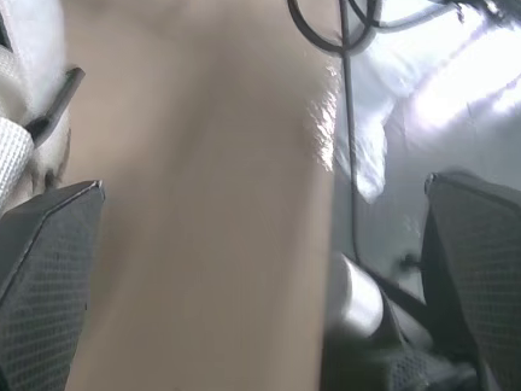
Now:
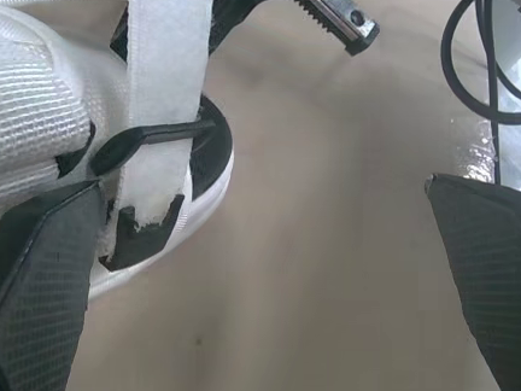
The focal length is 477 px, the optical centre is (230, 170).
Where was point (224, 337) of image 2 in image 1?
hidden
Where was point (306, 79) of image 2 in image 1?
[156, 8]
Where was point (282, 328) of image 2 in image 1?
[122, 263]
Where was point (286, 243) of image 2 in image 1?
[128, 180]
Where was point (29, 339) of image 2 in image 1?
on the gripper
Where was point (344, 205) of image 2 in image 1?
[188, 139]
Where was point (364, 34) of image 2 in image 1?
out of view
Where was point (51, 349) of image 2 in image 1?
on the gripper
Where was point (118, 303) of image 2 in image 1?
out of view
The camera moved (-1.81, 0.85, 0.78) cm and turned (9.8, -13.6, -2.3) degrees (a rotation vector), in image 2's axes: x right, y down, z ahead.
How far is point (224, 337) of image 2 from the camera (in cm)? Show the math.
In image 1: hidden, so can't triangulate
Estimated depth ≈ 15.1 cm
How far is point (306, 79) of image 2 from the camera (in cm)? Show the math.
In image 1: (156, 8)
Lens distortion: small
With the camera's turn undone = (156, 8) rotated by (-9.8, 13.6, 2.3) degrees = (275, 95)
Parallax in x = 275 - 306 = -31 px
Pixels from centre = 275 - 230 = 45 px
Depth = (focal length × move right - pixels from centre × move ahead) / parallax = (477 × (-1.81) - 45 × 0.78) / (-31) = (-863.37 - 35.1) / (-31) = -898.47 / (-31) = 29.0 cm
